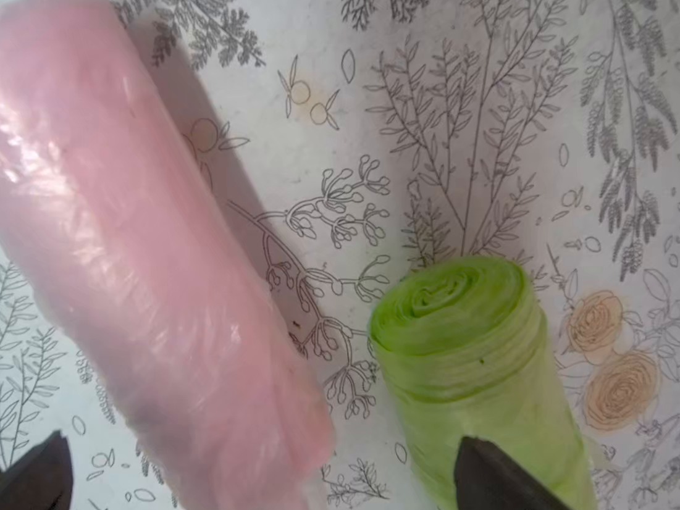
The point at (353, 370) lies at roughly 17.5 cm from the camera.
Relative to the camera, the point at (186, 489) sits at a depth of 11.1 cm.
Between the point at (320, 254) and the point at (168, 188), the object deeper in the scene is the point at (320, 254).
